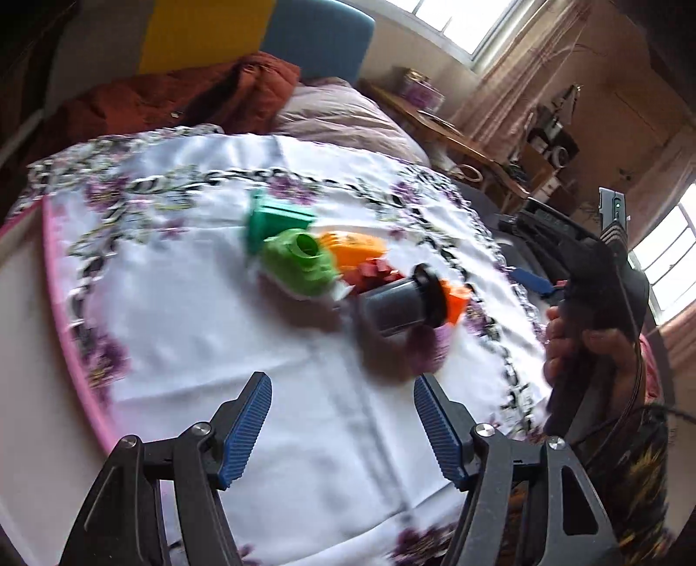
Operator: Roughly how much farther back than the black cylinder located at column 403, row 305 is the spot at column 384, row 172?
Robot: 0.218 m
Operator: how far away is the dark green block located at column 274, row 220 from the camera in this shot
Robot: 0.224 m
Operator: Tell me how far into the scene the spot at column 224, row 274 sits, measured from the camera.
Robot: 0.207 m
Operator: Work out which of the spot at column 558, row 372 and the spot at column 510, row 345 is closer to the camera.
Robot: the spot at column 558, row 372
